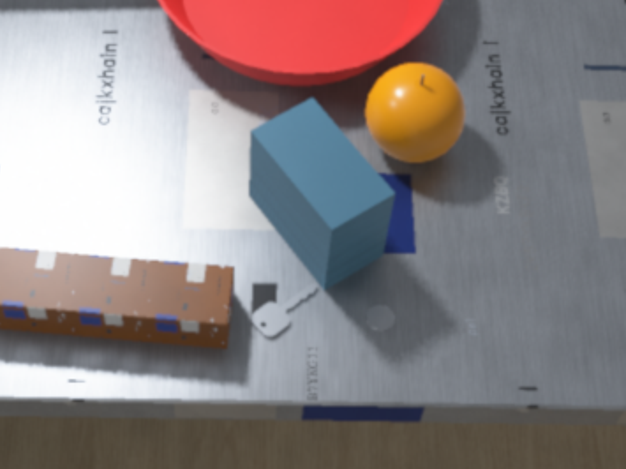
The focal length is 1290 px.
[request] Of pixel x=240, y=36 and pixel x=96, y=353, which is a longer way from the camera? Answer in a sentence.
[reply] Comparing pixel x=96, y=353 and pixel x=240, y=36, the more distant object is pixel x=240, y=36.
[request] Could you estimate how far the key @ x=277, y=314 is from the camera, in m? Answer in a sentence.
[reply] From the viewpoint of this photo, the key @ x=277, y=314 is 0.896m away.
[request] Which object lies further away from the lens, pixel x=263, y=46 or pixel x=344, y=166? Answer in a sentence.
[reply] Measured from the camera, the farther of pixel x=263, y=46 and pixel x=344, y=166 is pixel x=263, y=46.
[request] Estimate the real-world distance between the block @ x=320, y=193 and the key @ x=277, y=314. I need it in m. Answer in a sentence.
[reply] The Euclidean distance from the block @ x=320, y=193 to the key @ x=277, y=314 measures 0.096m.
[request] Which is closest to the camera between pixel x=207, y=284 and pixel x=263, y=89? Answer in a sentence.
[reply] Looking at pixel x=207, y=284 and pixel x=263, y=89, the camera sits closer to pixel x=207, y=284.
[request] What's the depth to the block @ x=320, y=193, in m? Answer in a sentence.
[reply] The block @ x=320, y=193 is at a depth of 0.858m.
